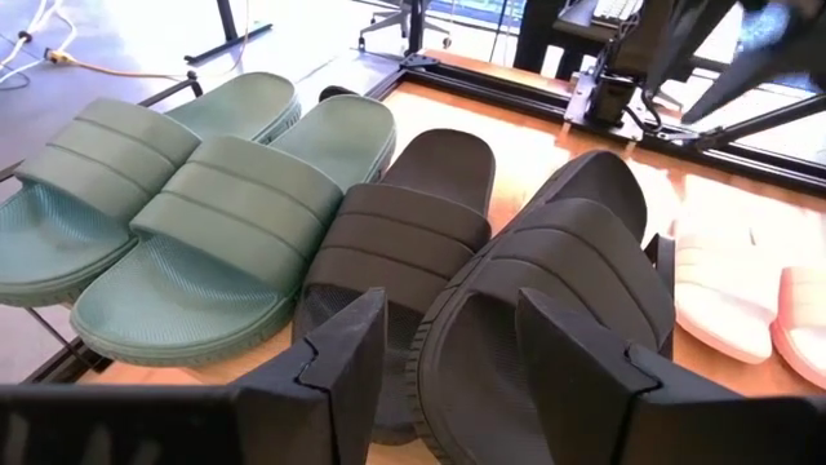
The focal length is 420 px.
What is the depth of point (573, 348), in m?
0.08
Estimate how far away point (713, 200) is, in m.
0.59
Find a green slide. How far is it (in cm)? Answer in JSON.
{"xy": [194, 299], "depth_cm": 20.4}
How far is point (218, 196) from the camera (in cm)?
20.8
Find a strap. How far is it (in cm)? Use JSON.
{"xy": [245, 204], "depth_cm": 21.0}
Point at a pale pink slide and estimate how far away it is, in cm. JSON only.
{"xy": [798, 328], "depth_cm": 40.6}
